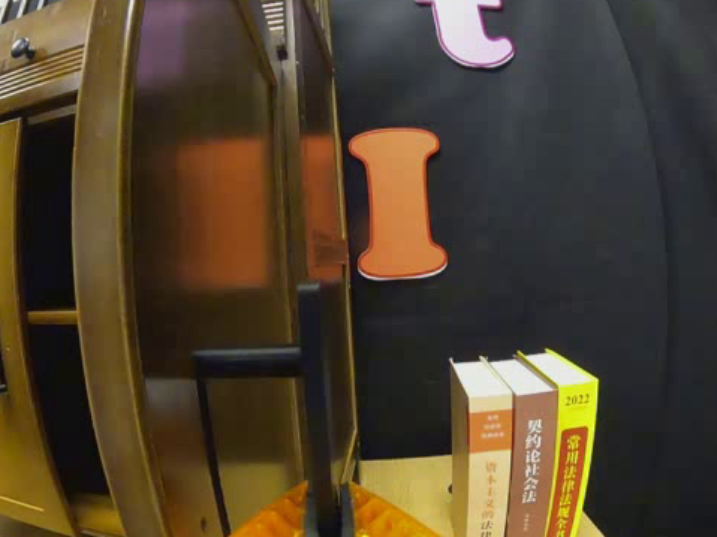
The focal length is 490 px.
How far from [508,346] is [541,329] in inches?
3.00

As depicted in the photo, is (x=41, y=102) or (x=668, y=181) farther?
(x=668, y=181)

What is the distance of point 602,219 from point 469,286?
32.5 cm

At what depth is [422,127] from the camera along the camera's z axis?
35.75 inches

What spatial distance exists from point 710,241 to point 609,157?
291 millimetres

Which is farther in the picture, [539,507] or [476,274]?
[476,274]

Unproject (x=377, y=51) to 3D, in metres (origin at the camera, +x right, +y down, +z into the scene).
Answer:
(0.048, -0.519, 0.914)

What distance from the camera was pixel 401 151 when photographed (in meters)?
0.900

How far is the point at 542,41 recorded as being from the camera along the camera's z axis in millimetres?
902

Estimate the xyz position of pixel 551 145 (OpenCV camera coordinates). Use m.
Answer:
(0.399, -0.282, 0.895)

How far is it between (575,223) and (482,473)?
661 millimetres

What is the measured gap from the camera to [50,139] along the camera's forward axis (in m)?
0.446

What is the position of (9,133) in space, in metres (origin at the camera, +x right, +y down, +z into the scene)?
(-0.363, -0.162, 0.385)

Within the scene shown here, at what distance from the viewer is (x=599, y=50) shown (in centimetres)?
89.3

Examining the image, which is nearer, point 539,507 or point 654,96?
point 539,507

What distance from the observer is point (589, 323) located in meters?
0.881

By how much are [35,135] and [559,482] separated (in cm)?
68.3

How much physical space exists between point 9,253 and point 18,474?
293 millimetres

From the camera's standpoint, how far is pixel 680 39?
749mm

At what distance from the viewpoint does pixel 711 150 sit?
736 mm

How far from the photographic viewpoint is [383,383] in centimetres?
90.4
